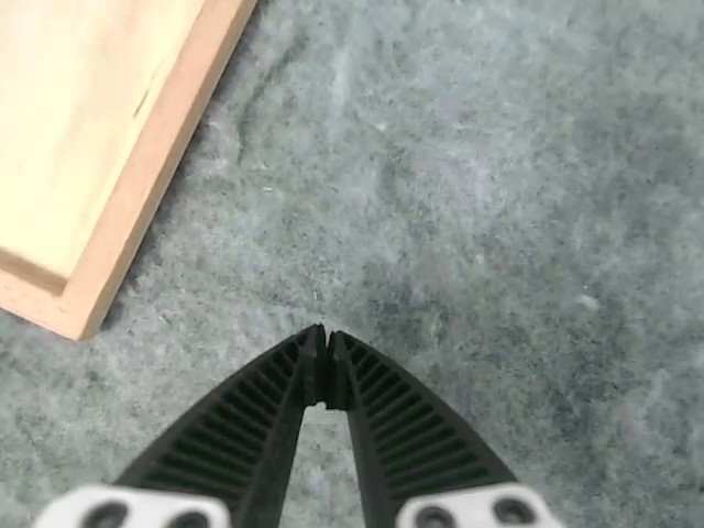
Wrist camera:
What distance separates the surface at (x=623, y=355) from the camera? Answer: Approx. 6 in
the depth at the surface at (x=415, y=222)? Answer: Approx. 6 in
At what distance from the camera does the surface at (x=647, y=510) appear? Answer: Approx. 6 in
I want to know how far the surface at (x=341, y=70) is from the surface at (x=521, y=457). Answer: Approx. 5 in
Give me the depth of the surface at (x=625, y=98). Answer: Approx. 6 in
Tell me the distance from the viewpoint to the surface at (x=341, y=70). Answer: Approx. 6 in
